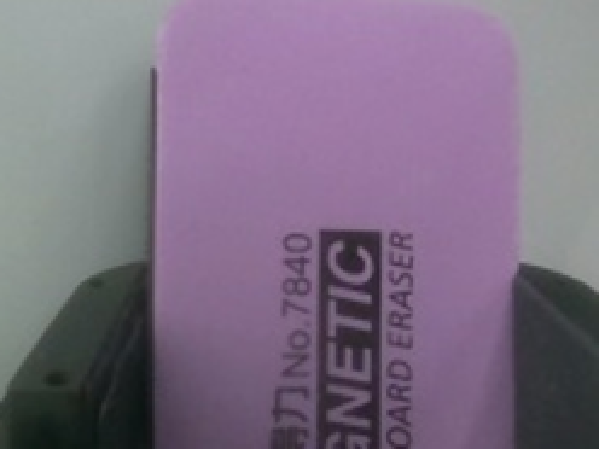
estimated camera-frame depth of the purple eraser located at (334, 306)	3 inches
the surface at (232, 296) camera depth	3 inches
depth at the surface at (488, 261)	3 inches
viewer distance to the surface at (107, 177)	4 inches
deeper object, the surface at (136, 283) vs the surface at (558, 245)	the surface at (558, 245)
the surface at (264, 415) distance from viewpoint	3 inches
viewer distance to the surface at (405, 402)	3 inches
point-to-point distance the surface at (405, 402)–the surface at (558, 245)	4 inches
